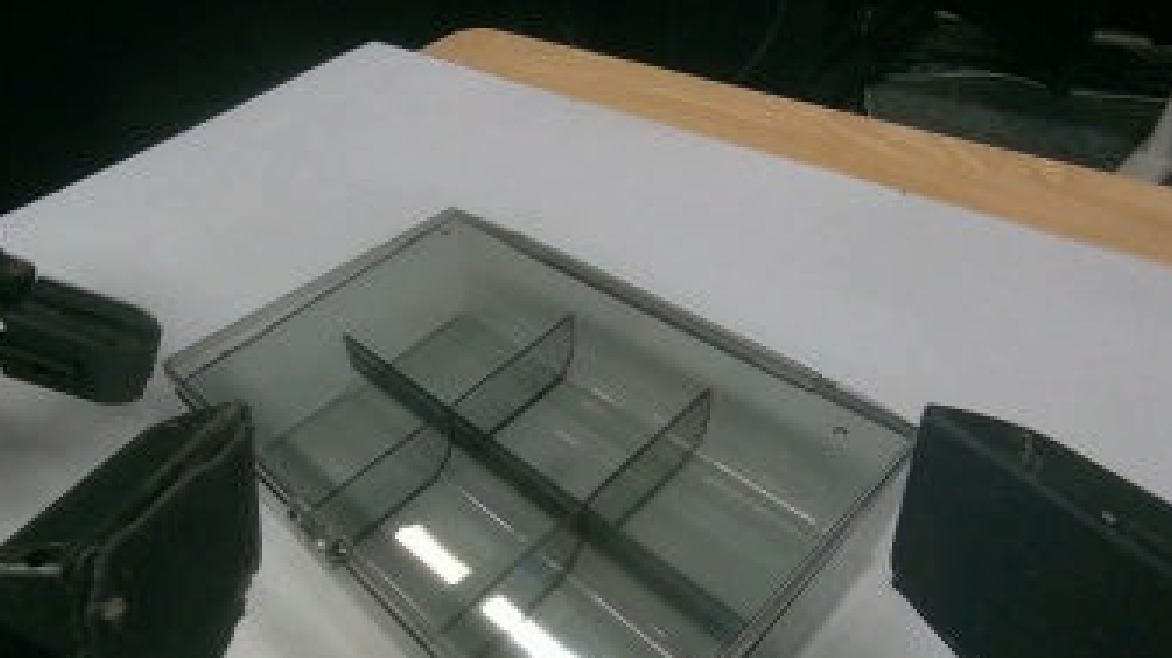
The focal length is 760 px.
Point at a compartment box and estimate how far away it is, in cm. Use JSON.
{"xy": [575, 596], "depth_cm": 21.9}
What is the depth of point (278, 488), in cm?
20.6
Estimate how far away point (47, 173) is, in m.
0.713
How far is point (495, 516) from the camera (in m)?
0.243
